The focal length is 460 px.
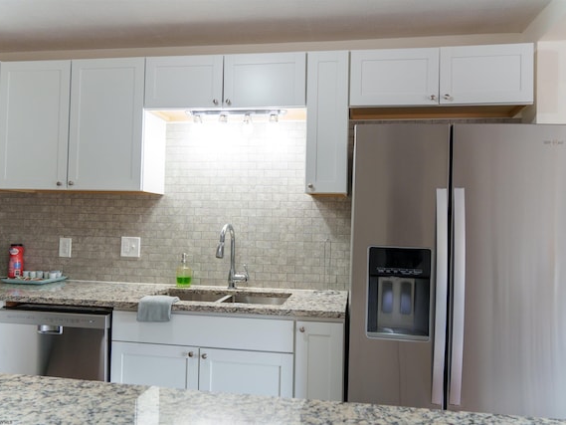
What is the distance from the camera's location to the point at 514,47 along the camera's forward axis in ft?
7.54

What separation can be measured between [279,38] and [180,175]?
40.6 inches

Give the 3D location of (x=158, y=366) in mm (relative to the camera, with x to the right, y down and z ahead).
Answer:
(-606, 752, 2248)

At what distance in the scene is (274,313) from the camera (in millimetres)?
2159

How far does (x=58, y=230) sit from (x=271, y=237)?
1427 mm

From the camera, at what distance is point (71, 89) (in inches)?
106

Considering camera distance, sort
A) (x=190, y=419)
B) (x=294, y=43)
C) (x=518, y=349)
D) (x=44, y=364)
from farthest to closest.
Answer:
1. (x=294, y=43)
2. (x=44, y=364)
3. (x=518, y=349)
4. (x=190, y=419)

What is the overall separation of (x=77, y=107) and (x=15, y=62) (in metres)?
0.57

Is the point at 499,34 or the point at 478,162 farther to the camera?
the point at 499,34

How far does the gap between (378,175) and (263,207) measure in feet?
3.21

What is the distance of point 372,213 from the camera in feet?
6.63

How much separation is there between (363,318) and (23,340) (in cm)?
171

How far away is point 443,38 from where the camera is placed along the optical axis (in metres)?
2.66

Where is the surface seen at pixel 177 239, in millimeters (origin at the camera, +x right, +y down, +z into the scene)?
(-666, 170, 2911)

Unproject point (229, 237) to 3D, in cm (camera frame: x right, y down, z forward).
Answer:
(-33, 15, 284)

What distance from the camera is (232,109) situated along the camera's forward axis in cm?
256

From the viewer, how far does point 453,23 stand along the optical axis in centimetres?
248

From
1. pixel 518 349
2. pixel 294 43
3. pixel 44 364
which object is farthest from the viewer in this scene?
pixel 294 43

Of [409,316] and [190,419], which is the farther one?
[409,316]

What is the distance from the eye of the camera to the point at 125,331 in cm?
228

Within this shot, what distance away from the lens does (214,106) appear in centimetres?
254

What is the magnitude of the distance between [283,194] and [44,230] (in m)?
1.62

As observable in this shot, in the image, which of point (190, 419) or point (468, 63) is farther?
point (468, 63)
